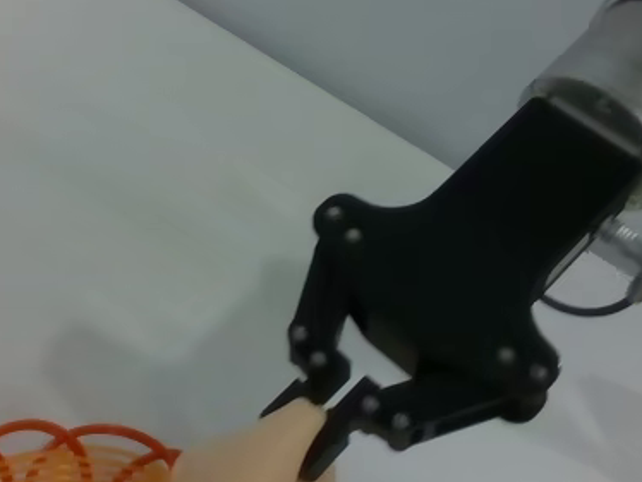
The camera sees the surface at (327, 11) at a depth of 87.8 centimetres.
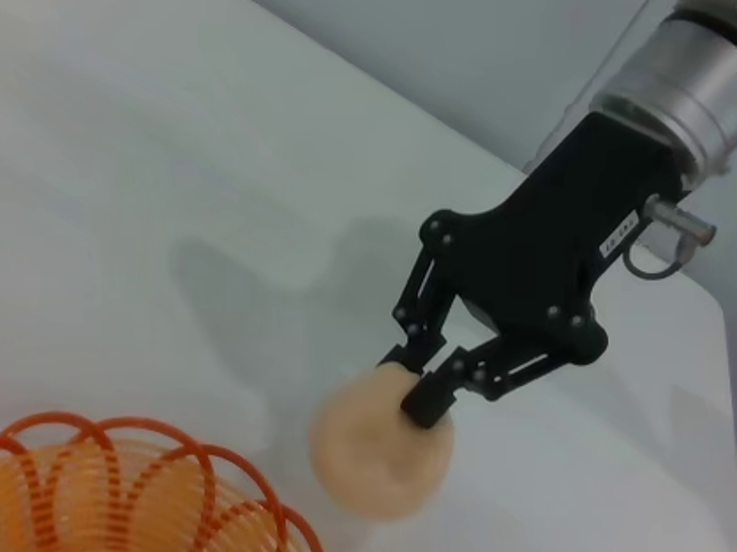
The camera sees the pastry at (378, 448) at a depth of 42.3 centimetres.
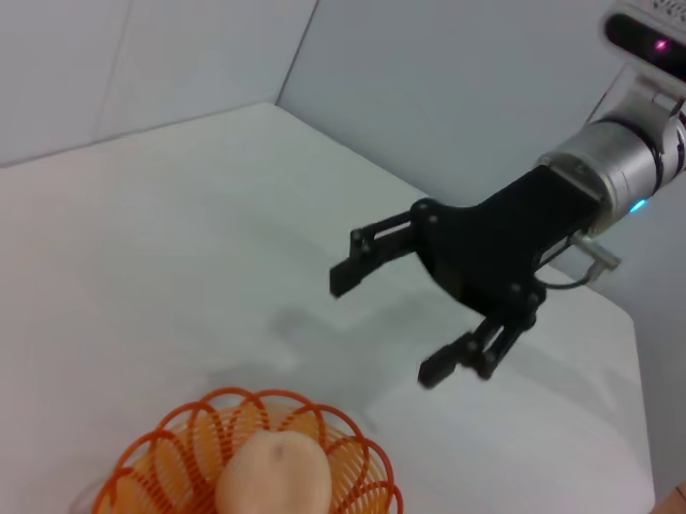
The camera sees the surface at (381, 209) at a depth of 79.2 centimetres.
